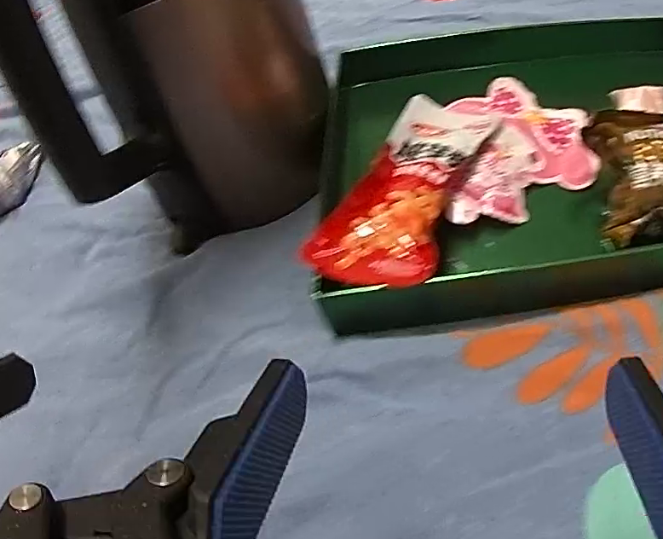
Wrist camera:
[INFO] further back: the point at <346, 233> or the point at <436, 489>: The point at <346, 233>.
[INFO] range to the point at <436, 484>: 197 millimeters.
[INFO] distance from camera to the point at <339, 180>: 314 millimeters.
